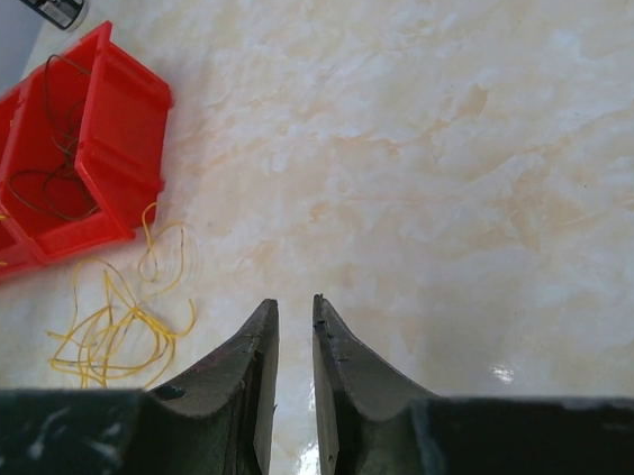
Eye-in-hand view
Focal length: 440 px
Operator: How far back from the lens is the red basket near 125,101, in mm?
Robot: 364 millimeters.
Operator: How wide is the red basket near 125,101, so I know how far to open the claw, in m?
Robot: 0.14 meters.
